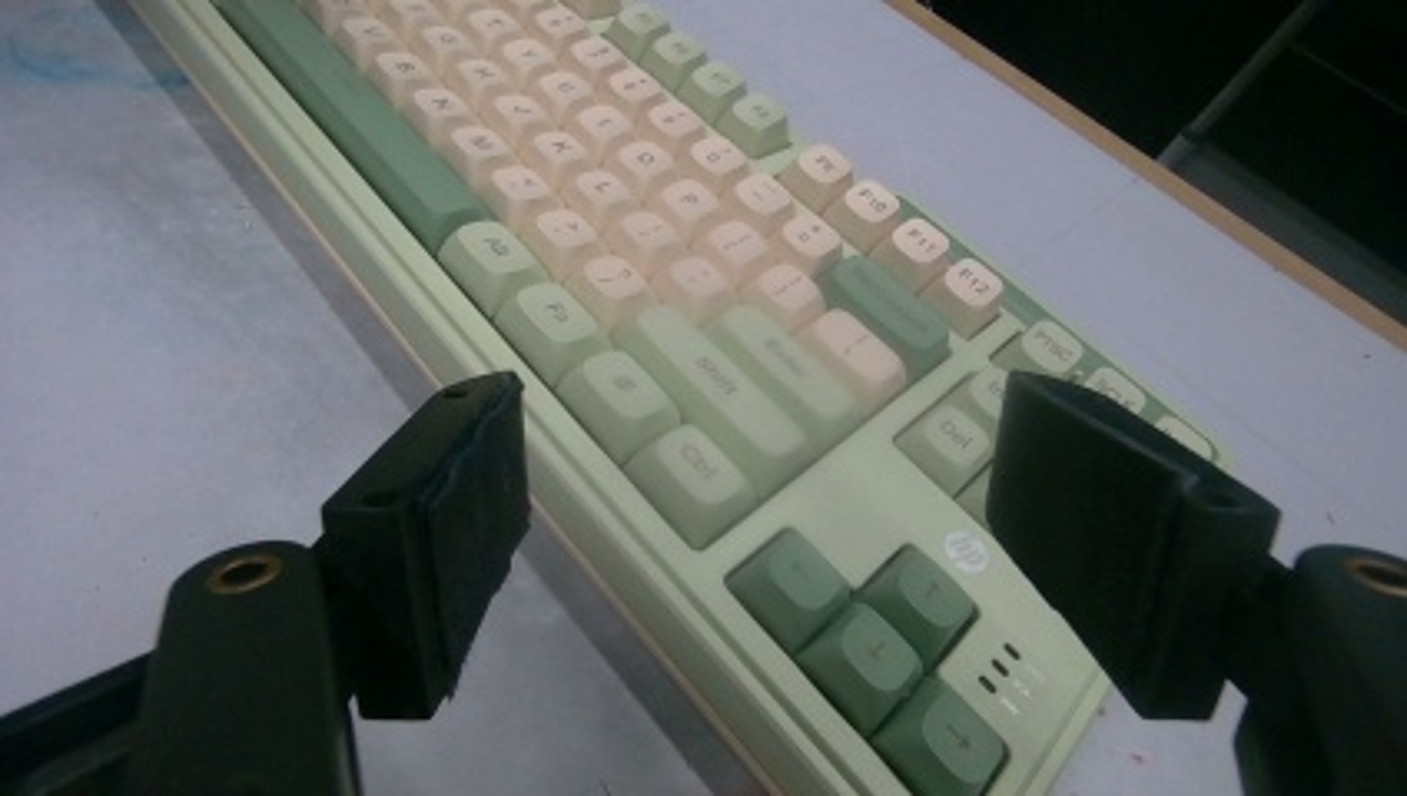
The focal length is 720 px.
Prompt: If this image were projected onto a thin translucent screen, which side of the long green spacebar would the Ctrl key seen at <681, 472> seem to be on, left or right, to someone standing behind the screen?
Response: left

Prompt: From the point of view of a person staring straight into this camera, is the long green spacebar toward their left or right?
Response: right

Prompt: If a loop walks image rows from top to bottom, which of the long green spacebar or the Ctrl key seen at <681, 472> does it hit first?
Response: the long green spacebar

